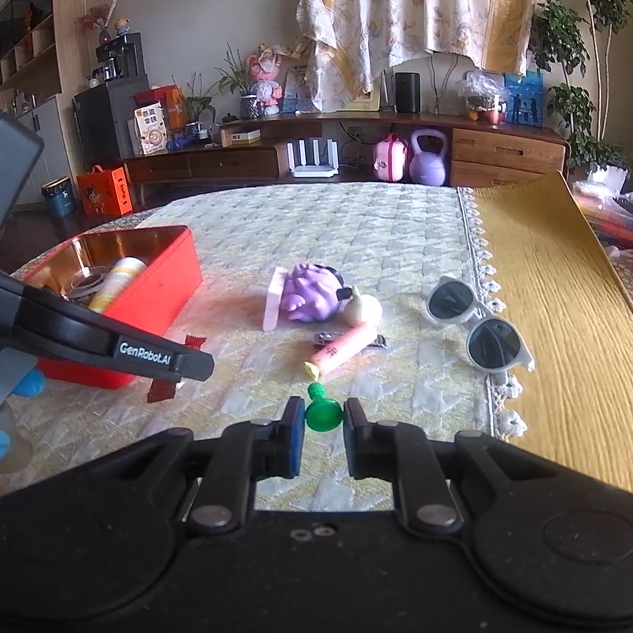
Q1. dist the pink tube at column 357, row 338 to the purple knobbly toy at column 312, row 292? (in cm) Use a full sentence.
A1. Taking depth into account, the pink tube at column 357, row 338 and the purple knobbly toy at column 312, row 292 are 5.4 centimetres apart.

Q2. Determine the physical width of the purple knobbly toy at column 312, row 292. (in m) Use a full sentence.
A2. Measured across, the purple knobbly toy at column 312, row 292 comes to 0.047 metres.

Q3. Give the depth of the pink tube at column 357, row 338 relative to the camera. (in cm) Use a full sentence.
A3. The estimated depth of the pink tube at column 357, row 338 from the camera is 28.1 centimetres.

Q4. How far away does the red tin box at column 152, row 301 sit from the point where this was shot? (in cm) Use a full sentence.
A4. The distance from the camera to the red tin box at column 152, row 301 is 31.2 centimetres.

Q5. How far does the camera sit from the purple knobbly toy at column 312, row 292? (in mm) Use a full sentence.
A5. Seen from the camera, the purple knobbly toy at column 312, row 292 lies at a depth of 304 millimetres.

